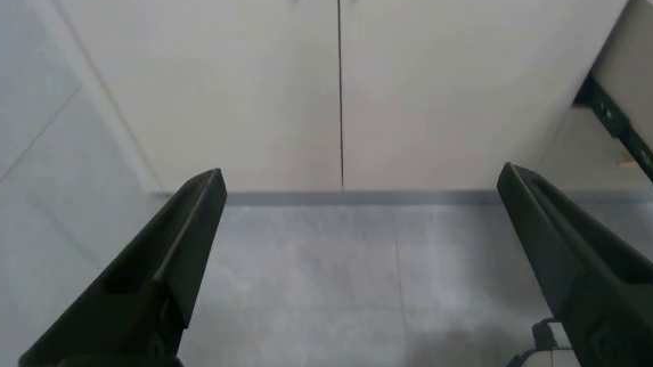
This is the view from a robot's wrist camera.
| measured distance point (271, 1) to the grey tiled floor near (315, 293) | 59 centimetres |
| farther from camera (the white cabinet doors near (333, 88) vs the grey tiled floor near (315, 293)) | the grey tiled floor |
| point (3, 117) depth estimate | 51 centimetres |
| measured depth of point (285, 70) | 63 centimetres |
| greater camera distance (point (223, 361), point (54, 147)) | point (223, 361) |
